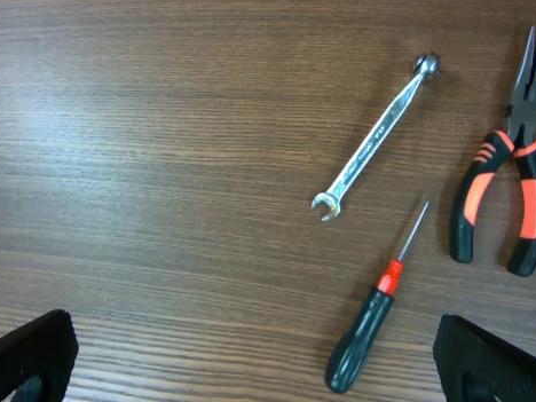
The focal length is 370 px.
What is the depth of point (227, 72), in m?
0.287
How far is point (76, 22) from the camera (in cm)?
30.8
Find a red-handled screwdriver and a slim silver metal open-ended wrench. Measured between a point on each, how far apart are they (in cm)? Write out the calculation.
Red-handled screwdriver: pixel (347, 360), depth ≈ 24.8 cm
Slim silver metal open-ended wrench: pixel (426, 64), depth ≈ 23.3 cm
Offset in the image plane ≈ 19.9 cm
Depth offset = 24.8 - 23.3 = 1.5 cm
Total distance = √(offset in the image plane² + depth offset²) = √(19.9² + 1.5²) = 20.0 cm
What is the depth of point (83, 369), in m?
0.294
